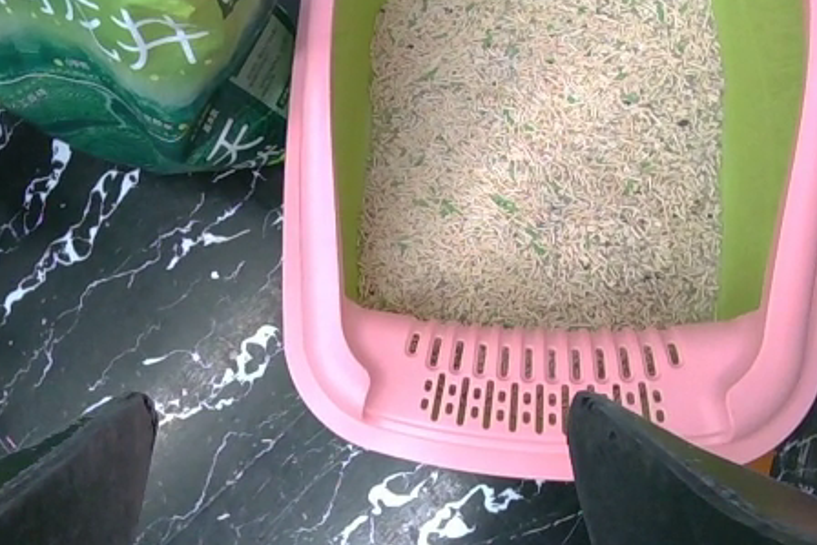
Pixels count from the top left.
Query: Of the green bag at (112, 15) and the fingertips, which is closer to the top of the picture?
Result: the green bag at (112, 15)
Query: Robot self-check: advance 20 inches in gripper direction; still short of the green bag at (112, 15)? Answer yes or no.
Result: no
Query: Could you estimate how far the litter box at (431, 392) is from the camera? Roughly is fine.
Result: around 15 inches
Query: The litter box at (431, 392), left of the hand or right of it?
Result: right
